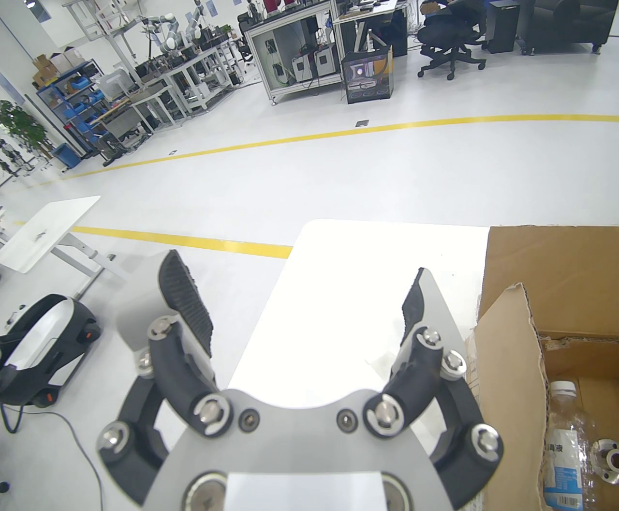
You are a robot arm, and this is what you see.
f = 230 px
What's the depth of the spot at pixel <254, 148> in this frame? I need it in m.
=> approx. 2.51 metres
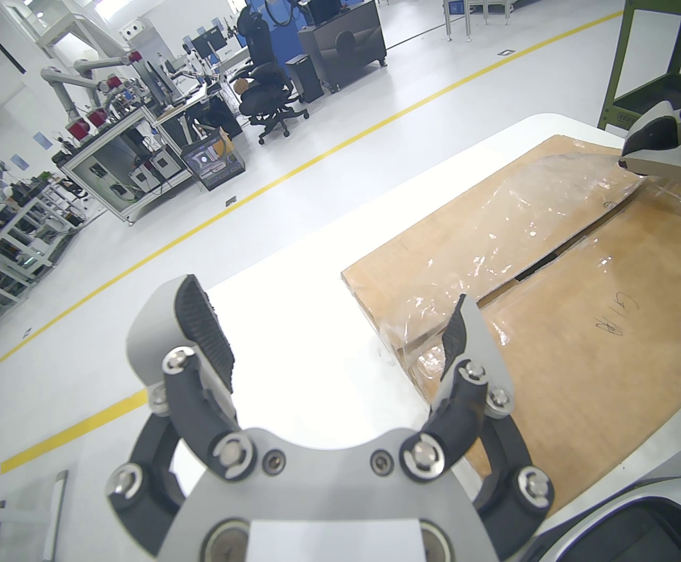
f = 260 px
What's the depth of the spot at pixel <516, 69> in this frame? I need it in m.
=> approx. 1.99 metres
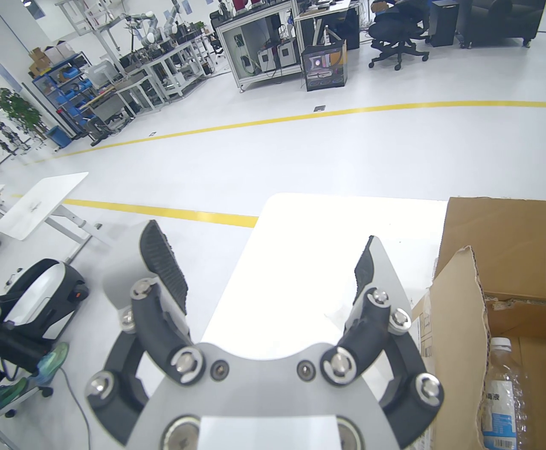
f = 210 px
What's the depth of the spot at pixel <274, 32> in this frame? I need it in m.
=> approx. 2.80 metres
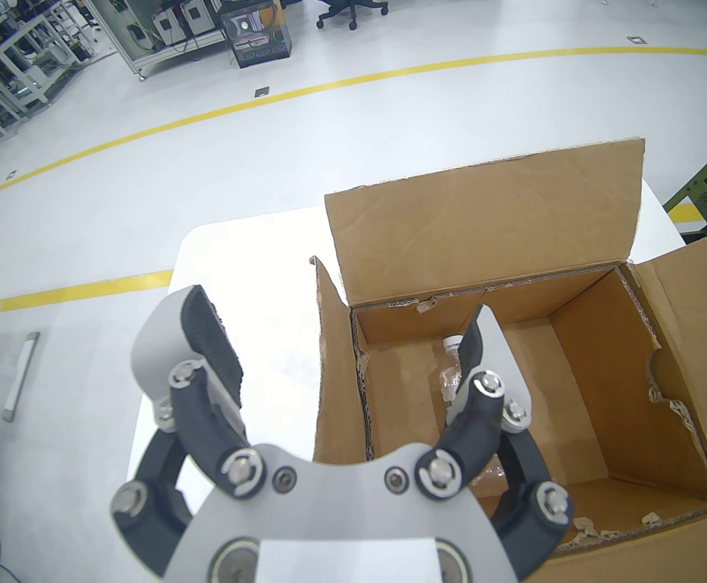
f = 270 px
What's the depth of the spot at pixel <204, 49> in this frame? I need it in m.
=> approx. 2.51 metres
